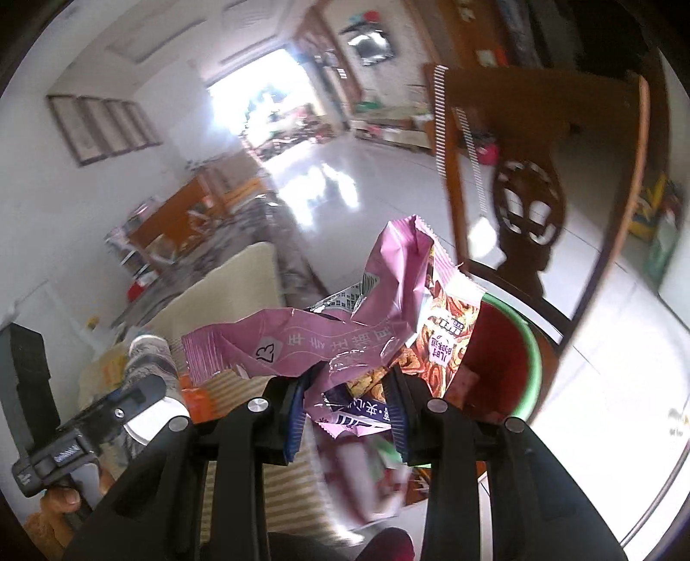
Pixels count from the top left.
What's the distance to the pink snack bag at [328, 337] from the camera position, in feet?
Approx. 0.3 ft
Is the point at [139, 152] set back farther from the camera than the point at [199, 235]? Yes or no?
Yes
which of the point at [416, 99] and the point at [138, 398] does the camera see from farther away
The point at [416, 99]
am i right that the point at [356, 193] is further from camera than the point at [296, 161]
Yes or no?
No
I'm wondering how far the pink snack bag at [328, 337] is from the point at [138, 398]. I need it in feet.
Approx. 0.4 ft
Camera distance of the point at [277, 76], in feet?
Approx. 12.4 ft
